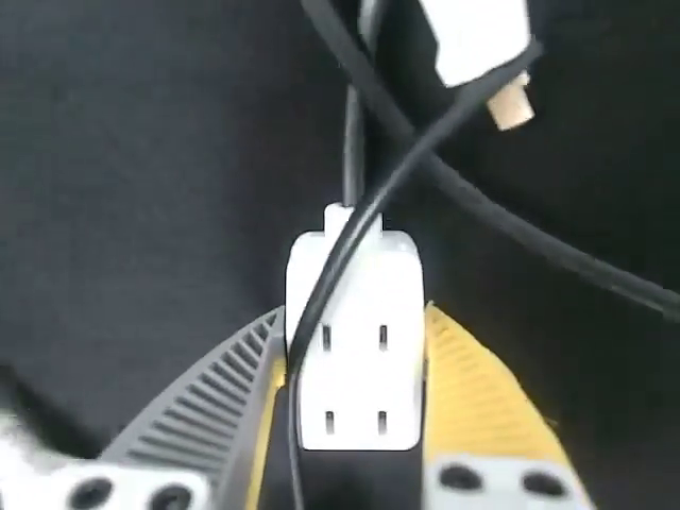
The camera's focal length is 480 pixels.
Has the white plug at <479, 38> got more than 13 centimeters of space between it and the camera?
A: No
B: Yes
A
What's the depth to the white outlet socket at <356, 367>?
A: 5.7 centimeters
B: 10.7 centimeters
B
What's the straight distance from the white outlet socket at <356, 367> over to the white plug at <479, 38>?
A: 4.7 centimeters
B: 6.9 centimeters
B
